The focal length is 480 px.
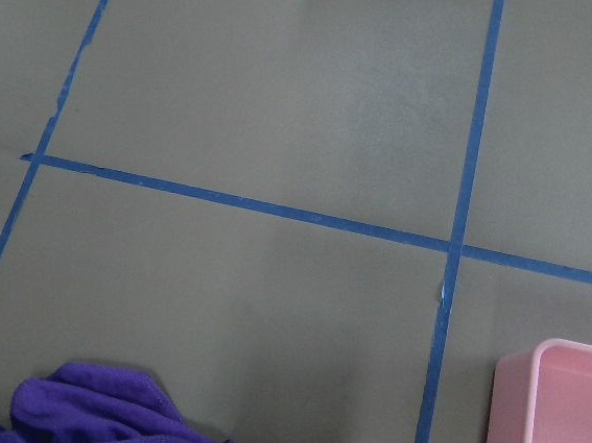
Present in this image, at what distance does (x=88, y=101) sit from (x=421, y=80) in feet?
1.092

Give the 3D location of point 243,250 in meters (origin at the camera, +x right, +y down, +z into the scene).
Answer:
(-0.047, 0.026, 0.432)

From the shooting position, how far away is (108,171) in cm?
46.4

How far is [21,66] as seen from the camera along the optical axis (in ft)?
1.656

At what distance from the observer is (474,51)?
1.519ft

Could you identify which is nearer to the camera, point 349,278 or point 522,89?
point 349,278

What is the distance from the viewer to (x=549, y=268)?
40.6cm

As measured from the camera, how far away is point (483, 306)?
402 millimetres

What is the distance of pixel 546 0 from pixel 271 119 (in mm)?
293

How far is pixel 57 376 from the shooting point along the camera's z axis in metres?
0.409

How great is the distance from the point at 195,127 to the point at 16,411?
0.291 metres

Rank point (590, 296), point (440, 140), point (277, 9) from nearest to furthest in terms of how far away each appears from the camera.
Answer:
point (590, 296) → point (440, 140) → point (277, 9)

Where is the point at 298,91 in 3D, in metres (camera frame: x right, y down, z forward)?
(0.002, -0.128, 0.469)

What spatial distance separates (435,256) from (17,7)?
1.704 feet

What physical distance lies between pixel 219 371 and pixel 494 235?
10.29 inches

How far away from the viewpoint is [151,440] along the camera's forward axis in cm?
37.8

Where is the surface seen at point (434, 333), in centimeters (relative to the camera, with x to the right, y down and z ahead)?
(11.4, 9.2, 40.0)

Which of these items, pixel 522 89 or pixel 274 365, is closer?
pixel 274 365

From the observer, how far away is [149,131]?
471mm

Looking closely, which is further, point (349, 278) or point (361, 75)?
point (361, 75)

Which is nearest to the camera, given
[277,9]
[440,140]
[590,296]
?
[590,296]

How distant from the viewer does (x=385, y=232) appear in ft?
1.396

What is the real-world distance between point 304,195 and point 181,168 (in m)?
0.122
